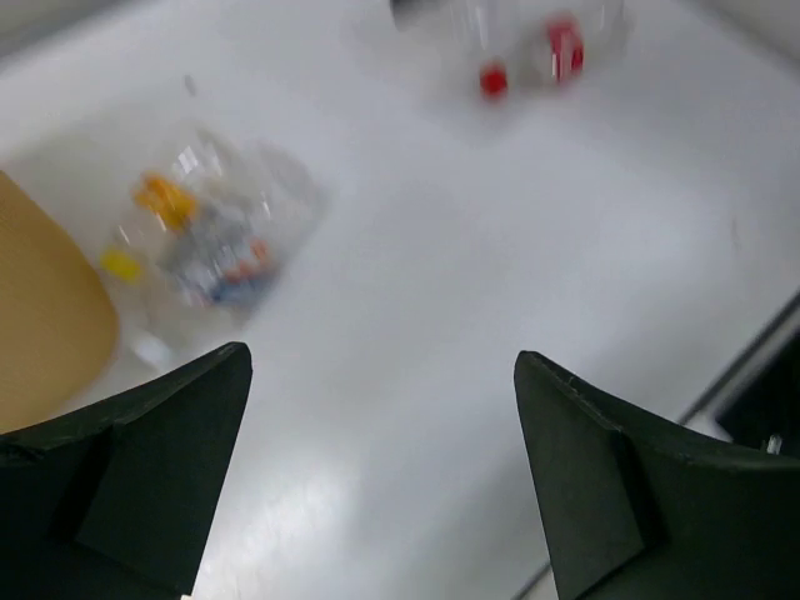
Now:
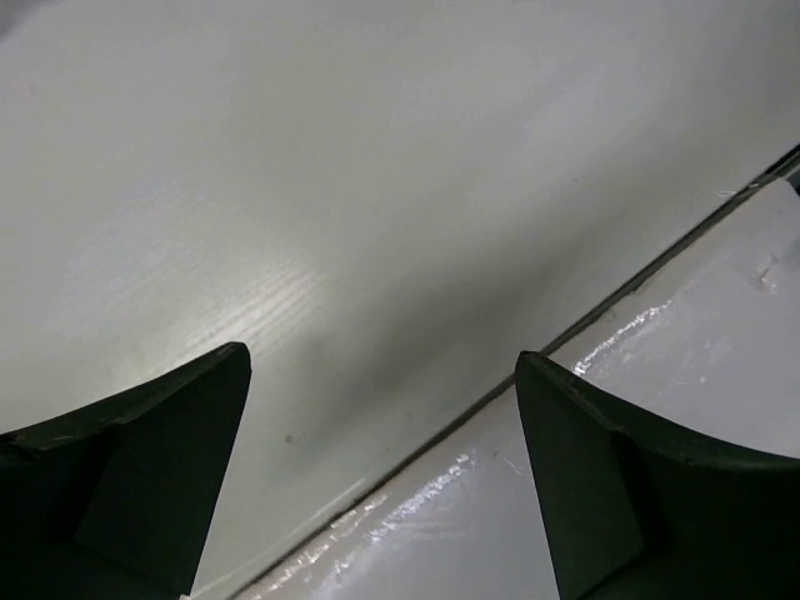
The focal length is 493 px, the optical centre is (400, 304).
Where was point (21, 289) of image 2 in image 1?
hidden
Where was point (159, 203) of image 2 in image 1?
[273, 452]
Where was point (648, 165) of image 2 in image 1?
hidden
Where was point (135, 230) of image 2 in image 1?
[256, 473]
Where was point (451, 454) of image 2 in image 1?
out of view
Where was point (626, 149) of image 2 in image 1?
hidden
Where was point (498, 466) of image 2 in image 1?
out of view
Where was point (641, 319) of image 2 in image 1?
hidden
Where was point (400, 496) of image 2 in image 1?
out of view
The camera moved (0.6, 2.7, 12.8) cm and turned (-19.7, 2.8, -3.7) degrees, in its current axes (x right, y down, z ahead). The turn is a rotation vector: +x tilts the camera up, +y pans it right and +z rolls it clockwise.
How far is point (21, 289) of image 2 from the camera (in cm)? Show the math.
In image 1: hidden, so can't triangulate
Estimated depth ≈ 23.8 cm
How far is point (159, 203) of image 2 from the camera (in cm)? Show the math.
In image 1: (273, 452)
Lens distortion: small
With the camera's turn undone = (273, 452) rotated by (19.7, -2.8, 3.7) degrees = (249, 270)
Disparity in x = 249 - 159 = 90 px
Pixels from centre = 249 - 400 = -151 px
Depth = (focal length × move right - pixels from centre × move ahead) / disparity = (493 × 0.6 - (-151) × 12.8) / 90 = (295.8 - (-1932.8)) / 90 = 2228.6 / 90 = 24.8 cm
